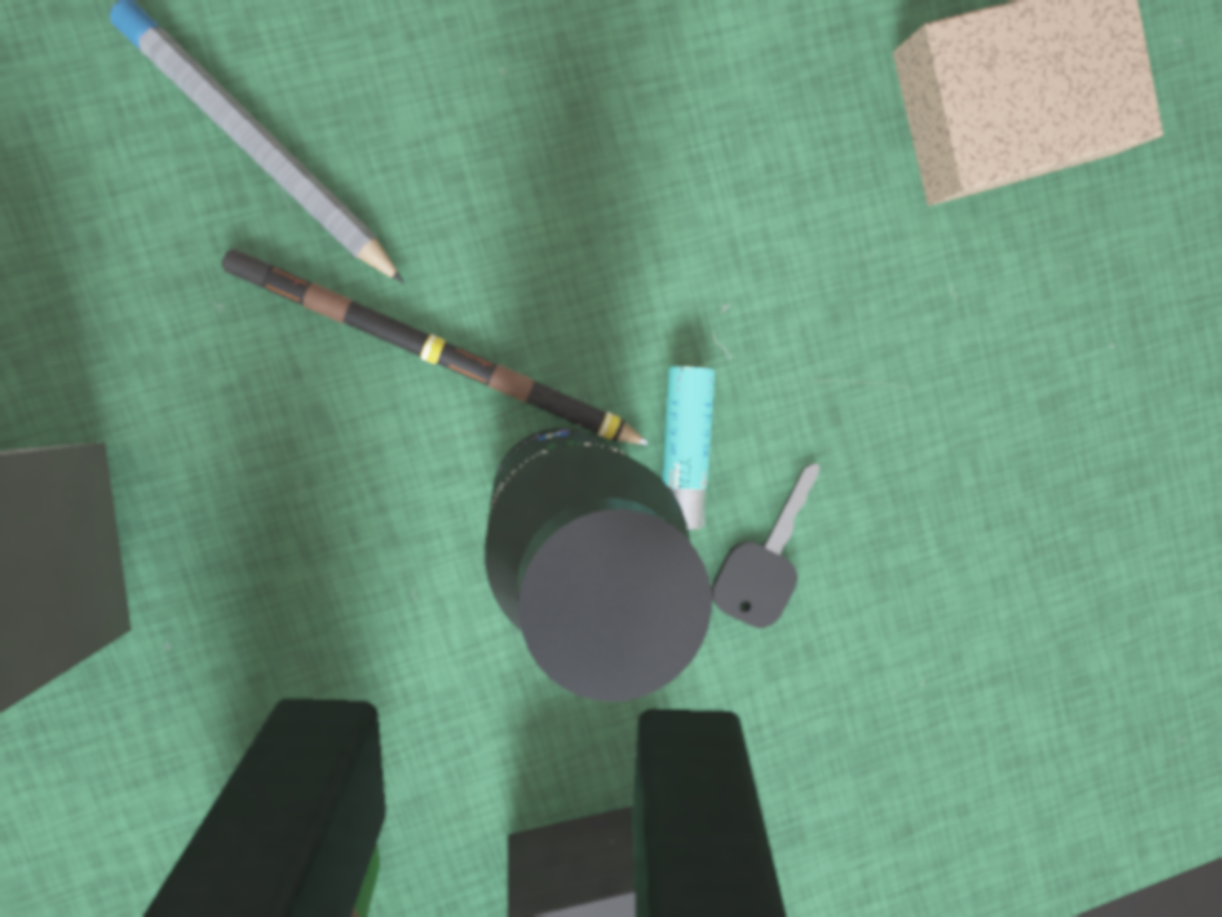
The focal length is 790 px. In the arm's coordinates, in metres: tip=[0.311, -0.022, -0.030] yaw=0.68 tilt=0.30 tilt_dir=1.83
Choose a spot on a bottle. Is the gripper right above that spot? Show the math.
Bottle: at (594, 566)
Spot straight below the gripper: (508, 617)
Error right in the image ≈ 0.012 m
Error up in the image ≈ 0.019 m
Image right, in the arm's axes = (cos(yaw), sin(yaw)) = (cos(0.68), sin(0.68)) = (0.778, 0.629)
Image up, in the arm's axes = (-sin(yaw), cos(yaw)) = (-0.629, 0.778)
Move = error right × image right + error up × image up = 0.012 × (0.778, 0.629) + 0.019 × (-0.629, 0.778) = (-0.003, 0.022) m
Goal = tip + move = (0.311, -0.022) + (-0.003, 0.022) = (0.308, 0.000) m
Distance to move = √((-0.003)² + 0.022²) = 0.022 m
Lined up (within 0.02 m)? 0.022 ≥ 0.02, so no
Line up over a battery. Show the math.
Battery: at (688, 438)
Spot straight below the gripper: (508, 617)
Error right in the image ≈ 0.053 m
Error up in the image ≈ 0.033 m
Image right, in the arm's axes = (cos(yaw), sin(yaw)) = (cos(0.68), sin(0.68)) = (0.778, 0.629)
Image up, in the arm's axes = (-sin(yaw), cos(yaw)) = (-0.629, 0.778)
Move = error right × image right + error up × image up = 0.053 × (0.778, 0.629) + 0.033 × (-0.629, 0.778) = (0.020, 0.059) m
Goal = tip + move = (0.311, -0.022) + (0.020, 0.059) = (0.331, 0.037) m
Distance to move = √(0.020² + 0.059²) = 0.062 m
Lined up already (within 0.02 m)? 0.062 ≥ 0.02, so no
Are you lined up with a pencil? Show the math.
Pencil: at (249, 134)
Spot straight below the gripper: (508, 617)
Error right in the image ≈ -0.075 m
Error up in the image ≈ 0.115 m
Image right, in the arm's axes = (cos(yaw), sin(yaw)) = (cos(0.68), sin(0.68)) = (0.778, 0.629)
Image up, in the arm's axes = (-sin(yaw), cos(yaw)) = (-0.629, 0.778)
Move = error right × image right + error up × image up = -0.075 × (0.778, 0.629) + 0.115 × (-0.629, 0.778) = (-0.131, 0.042) m
Goal = tip + move = (0.311, -0.022) + (-0.131, 0.042) = (0.180, 0.020) m
Distance to move = √((-0.131)² + 0.042²) = 0.138 m
Lined up (within 0.02 m)? 0.138 ≥ 0.02, so no
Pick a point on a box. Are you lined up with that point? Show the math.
Box: at (1024, 92)
Spot straight below the gripper: (508, 617)
Error right in the image ≈ 0.152 m
Error up in the image ≈ 0.141 m
Image right, in the arm's axes = (cos(yaw), sin(yaw)) = (cos(0.68), sin(0.68)) = (0.778, 0.629)
Image up, in the arm's axes = (-sin(yaw), cos(yaw)) = (-0.629, 0.778)
Move = error right × image right + error up × image up = 0.152 × (0.778, 0.629) + 0.141 × (-0.629, 0.778) = (0.030, 0.205) m
Goal = tip + move = (0.311, -0.022) + (0.030, 0.205) = (0.341, 0.183) m
Distance to move = √(0.030² + 0.205²) = 0.207 m
Lined up (within 0.02 m)? 0.207 ≥ 0.02, so no
